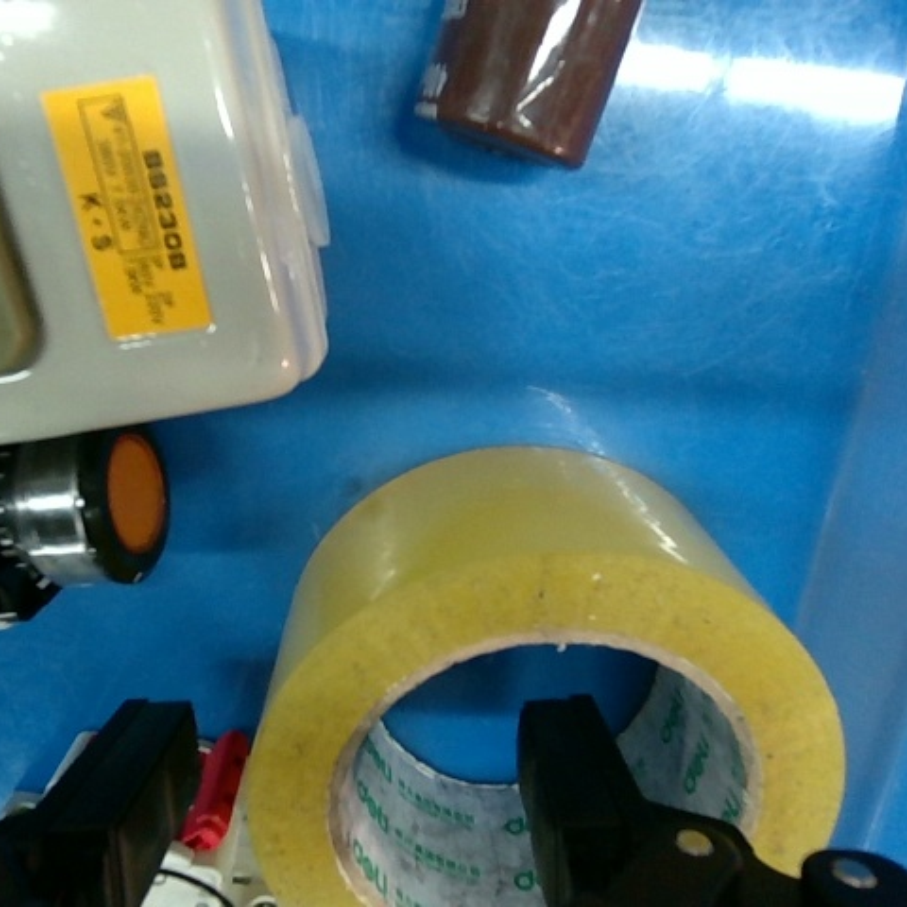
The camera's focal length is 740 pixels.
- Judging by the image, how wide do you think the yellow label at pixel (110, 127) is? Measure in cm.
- approximately 1.4 centimeters
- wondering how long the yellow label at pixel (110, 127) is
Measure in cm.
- approximately 3.0 centimeters
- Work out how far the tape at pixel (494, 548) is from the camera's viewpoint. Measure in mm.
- approximately 118 millimeters
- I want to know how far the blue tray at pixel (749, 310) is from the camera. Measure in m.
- approximately 0.147 meters
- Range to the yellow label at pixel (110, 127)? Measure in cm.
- approximately 8.9 centimeters
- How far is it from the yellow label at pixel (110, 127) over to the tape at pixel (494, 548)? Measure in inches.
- approximately 3.2 inches
